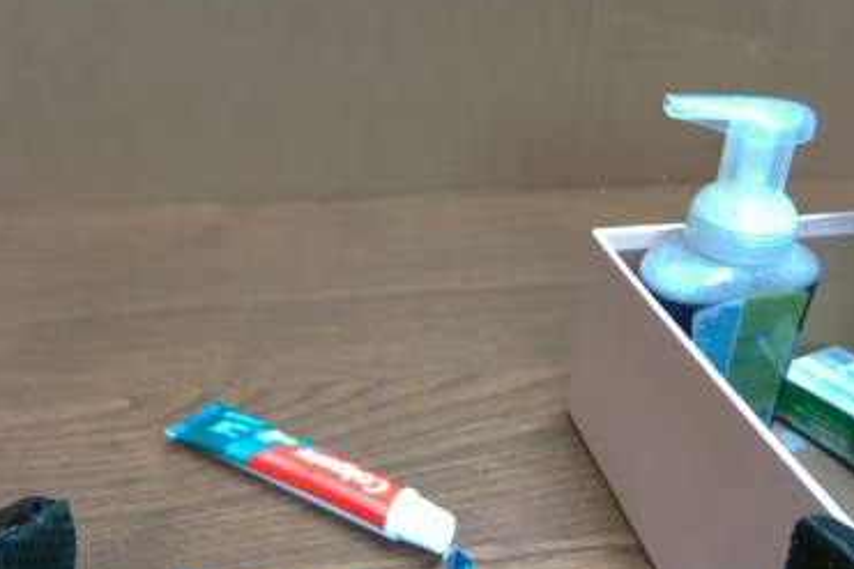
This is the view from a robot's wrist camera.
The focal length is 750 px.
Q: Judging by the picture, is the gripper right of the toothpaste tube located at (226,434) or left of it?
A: right
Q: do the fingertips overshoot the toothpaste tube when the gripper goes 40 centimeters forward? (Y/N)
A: Y
